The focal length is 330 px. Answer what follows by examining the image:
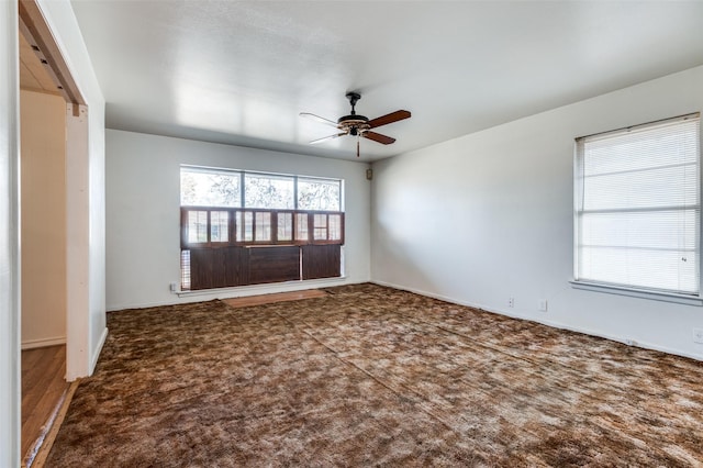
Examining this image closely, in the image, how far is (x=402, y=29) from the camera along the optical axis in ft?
7.80

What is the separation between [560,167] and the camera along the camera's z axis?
3.96m

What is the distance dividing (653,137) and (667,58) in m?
0.80

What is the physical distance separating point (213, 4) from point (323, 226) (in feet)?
15.5

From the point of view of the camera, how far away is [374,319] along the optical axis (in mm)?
4426

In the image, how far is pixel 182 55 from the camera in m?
2.74

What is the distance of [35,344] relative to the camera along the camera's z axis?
338 cm

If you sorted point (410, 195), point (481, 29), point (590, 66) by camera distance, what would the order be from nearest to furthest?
point (481, 29), point (590, 66), point (410, 195)

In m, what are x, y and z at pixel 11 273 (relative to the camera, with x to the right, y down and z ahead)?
(-1.21, 0.14, 1.19)

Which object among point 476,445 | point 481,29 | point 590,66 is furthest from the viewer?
point 590,66

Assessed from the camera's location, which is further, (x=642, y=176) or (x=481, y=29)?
(x=642, y=176)

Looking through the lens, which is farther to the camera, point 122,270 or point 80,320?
point 122,270

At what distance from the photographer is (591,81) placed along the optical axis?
3236 millimetres

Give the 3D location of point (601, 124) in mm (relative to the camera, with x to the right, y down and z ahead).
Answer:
(2696, -1179, 3605)

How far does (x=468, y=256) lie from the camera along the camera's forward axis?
16.8ft

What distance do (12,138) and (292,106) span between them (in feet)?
9.62

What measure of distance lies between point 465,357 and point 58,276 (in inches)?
165

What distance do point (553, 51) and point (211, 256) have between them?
203 inches

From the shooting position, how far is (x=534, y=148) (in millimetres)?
4223

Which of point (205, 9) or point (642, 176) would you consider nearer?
point (205, 9)

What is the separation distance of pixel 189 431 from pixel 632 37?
405 cm

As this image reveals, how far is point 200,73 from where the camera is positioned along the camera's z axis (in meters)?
3.04

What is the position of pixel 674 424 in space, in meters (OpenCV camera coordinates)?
(1.96, 1.15, 2.02)
